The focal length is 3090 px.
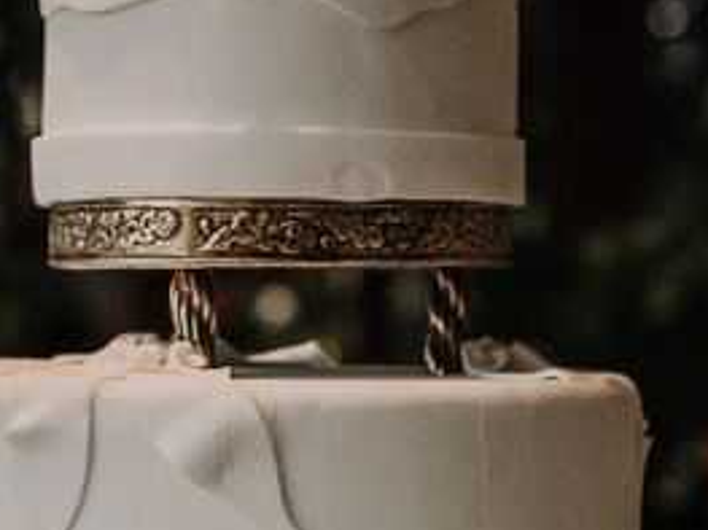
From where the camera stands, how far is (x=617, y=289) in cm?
958

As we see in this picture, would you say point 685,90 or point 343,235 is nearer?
point 343,235

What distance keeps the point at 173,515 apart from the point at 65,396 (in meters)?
0.15

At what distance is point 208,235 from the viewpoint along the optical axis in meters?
2.88

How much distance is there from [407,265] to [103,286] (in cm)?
733

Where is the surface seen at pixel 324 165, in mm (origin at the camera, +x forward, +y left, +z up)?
(2860, 27, 92)

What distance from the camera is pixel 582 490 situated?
2888 mm

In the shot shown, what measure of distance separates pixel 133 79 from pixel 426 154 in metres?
0.29

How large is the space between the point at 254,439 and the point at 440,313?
1.15ft

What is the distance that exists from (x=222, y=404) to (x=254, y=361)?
57 cm

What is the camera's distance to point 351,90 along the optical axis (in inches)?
113

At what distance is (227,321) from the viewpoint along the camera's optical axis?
1032 centimetres

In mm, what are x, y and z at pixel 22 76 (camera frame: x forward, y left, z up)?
(10299, 1107, 629)

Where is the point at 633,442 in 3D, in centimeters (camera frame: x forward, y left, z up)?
(298, -27, -17)

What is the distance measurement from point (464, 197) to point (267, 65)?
0.78ft

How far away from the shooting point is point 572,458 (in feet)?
9.42

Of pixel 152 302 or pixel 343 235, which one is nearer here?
pixel 343 235

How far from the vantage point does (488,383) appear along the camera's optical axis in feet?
9.37

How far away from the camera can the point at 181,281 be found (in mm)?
2946

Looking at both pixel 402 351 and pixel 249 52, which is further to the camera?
pixel 402 351

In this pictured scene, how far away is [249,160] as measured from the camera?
2.86 metres
